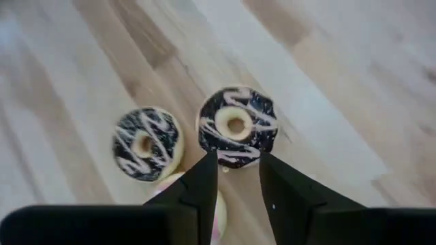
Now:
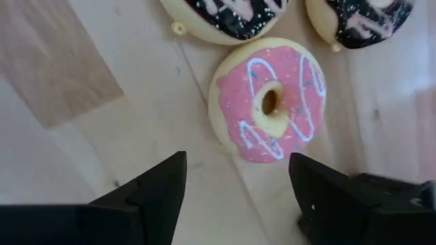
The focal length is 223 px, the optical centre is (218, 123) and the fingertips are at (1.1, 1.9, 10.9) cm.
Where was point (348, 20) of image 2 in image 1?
[215, 155]
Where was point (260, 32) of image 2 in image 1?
[162, 175]
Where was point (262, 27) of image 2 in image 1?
[160, 173]
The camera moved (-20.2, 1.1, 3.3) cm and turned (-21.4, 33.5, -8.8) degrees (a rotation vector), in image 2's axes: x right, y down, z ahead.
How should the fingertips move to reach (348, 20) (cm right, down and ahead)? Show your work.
In image 1: (215, 155)
Lens distortion: small
Corrected for the turn = (215, 155) rotated by (21.4, -33.5, 8.8) degrees = (64, 53)
Disparity in x = 64 - 348 = -284 px
Pixels from centre = 64 - 218 = -154 px
Depth = (focal length × move right - pixels from centre × move ahead) / disparity = (223 × (-20.2) - (-154) × 3.3) / (-284) = (-4504.6 - (-508.2)) / (-284) = -3996.4 / (-284) = 14.1 cm
Right of the camera ≈ 8.4 cm
Down from the camera ≈ -6.6 cm
Offset = (right, down, depth) - fingertips = (8.4, -6.6, 14.1) - (1.1, 1.9, 10.9) = (7.3, -8.5, 3.2) cm
Between the fingers? no
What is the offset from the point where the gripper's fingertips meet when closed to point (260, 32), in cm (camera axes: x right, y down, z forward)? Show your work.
In image 1: (162, 175)
Lens distortion: small
Corrected for the turn = (162, 175) rotated by (21.4, -33.5, 8.8) degrees = (-29, 65)
Disparity in x = -29 - 260 = -289 px
Pixels from centre = -29 - 218 = -247 px
Depth = (focal length × move right - pixels from centre × move ahead) / disparity = (223 × (-20.2) - (-247) × 3.3) / (-289) = (-4504.6 - (-815.1)) / (-289) = -3689.5 / (-289) = 12.8 cm
Right of the camera = (x - centre x) × depth / focal length = (260 - 218) × 12.8 / 223 = 2.4 cm
Down from the camera = (y - centre y) × depth / focal length = (32 - 123) × 12.8 / 223 = -5.2 cm
Offset = (right, down, depth) - fingertips = (2.4, -5.2, 12.8) - (1.1, 1.9, 10.9) = (1.3, -7.1, 1.9) cm
Between the fingers? no
